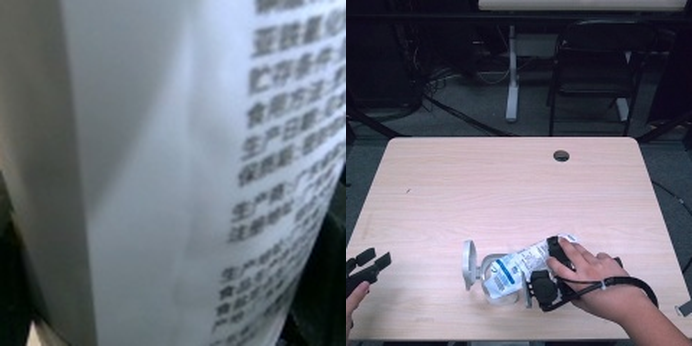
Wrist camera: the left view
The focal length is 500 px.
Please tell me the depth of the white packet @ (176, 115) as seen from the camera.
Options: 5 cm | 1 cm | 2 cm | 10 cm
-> 5 cm
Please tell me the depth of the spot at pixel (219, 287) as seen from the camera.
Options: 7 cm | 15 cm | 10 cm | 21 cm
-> 7 cm
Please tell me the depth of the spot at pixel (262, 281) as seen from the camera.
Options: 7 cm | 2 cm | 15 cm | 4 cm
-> 7 cm
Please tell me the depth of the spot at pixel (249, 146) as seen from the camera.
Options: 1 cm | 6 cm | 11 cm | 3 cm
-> 6 cm
